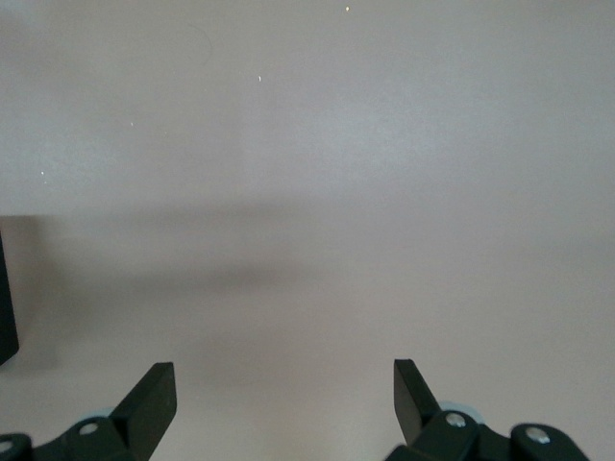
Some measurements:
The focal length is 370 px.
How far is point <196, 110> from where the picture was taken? Roughly 21.2 in.
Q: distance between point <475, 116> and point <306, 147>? 9.8 in
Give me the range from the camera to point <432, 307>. Roughly 23.1 in.
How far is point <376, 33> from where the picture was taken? I'd say 20.5 in.
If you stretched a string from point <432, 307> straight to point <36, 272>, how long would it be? Close to 24.8 in.
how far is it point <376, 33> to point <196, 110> About 11.0 in.
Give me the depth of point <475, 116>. Somewhere near 21.2 in.
